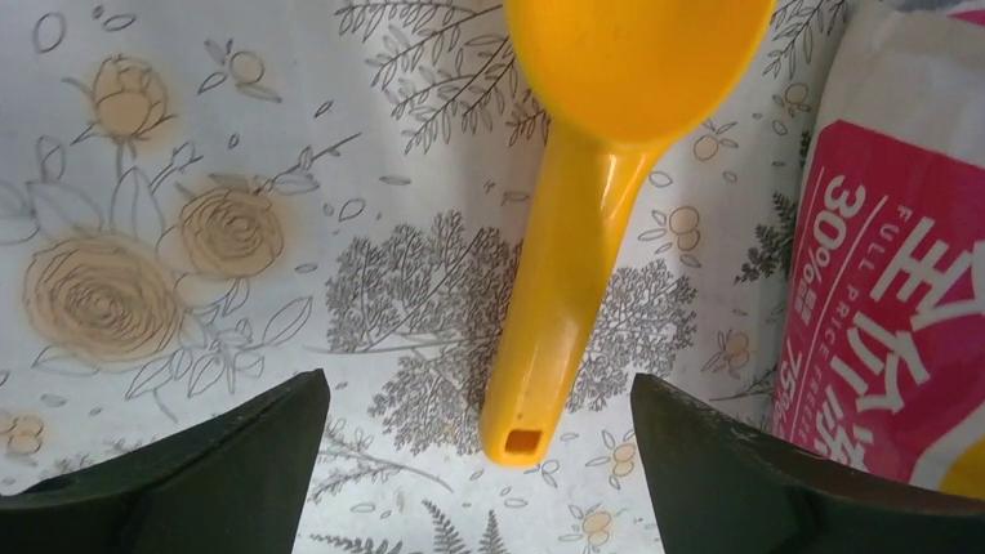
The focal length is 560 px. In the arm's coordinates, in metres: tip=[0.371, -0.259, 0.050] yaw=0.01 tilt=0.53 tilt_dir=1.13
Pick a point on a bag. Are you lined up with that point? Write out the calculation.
Bag: at (901, 398)
Where the gripper would land: (449, 329)
Gap right in the image ~ 0.097 m
Gap up in the image ~ 0.004 m
Image right, in the arm's axes = (cos(yaw), sin(yaw)) = (cos(0.01), sin(0.01)) = (1.000, 0.010)
Image up, in the arm's axes = (-sin(yaw), cos(yaw)) = (-0.010, 1.000)
Move = gap right * image right + gap up * image up = 0.097 * (1.000, 0.010) + 0.004 * (-0.010, 1.000) = (0.097, 0.005) m
New position = tip + move = (0.371, -0.259) + (0.097, 0.005) = (0.468, -0.254) m
Distance to move = sqrt(0.097**2 + 0.005**2) = 0.097 m
Lined up (within 0.02 m)? 0.097 >= 0.02, so no
